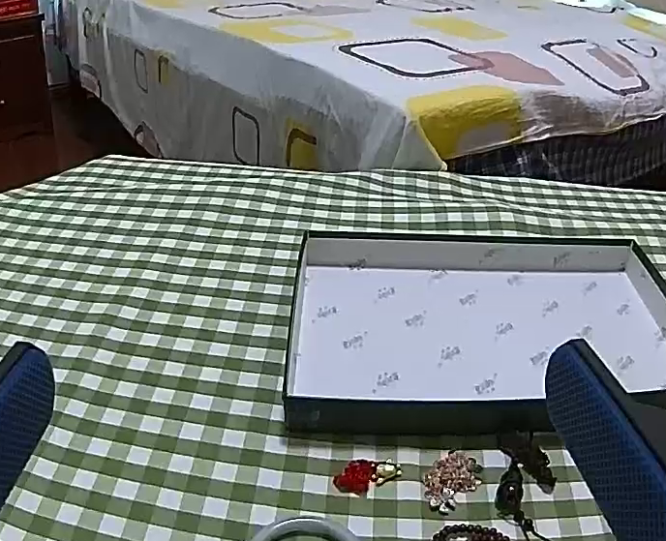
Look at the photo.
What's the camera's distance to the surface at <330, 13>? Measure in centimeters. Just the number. 131.0
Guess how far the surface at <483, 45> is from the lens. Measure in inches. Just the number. 43.5
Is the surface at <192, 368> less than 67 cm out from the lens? Yes.
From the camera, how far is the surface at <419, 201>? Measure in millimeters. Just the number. 671
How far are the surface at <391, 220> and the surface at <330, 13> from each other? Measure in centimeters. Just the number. 86.7
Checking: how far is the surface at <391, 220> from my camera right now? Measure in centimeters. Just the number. 64.3
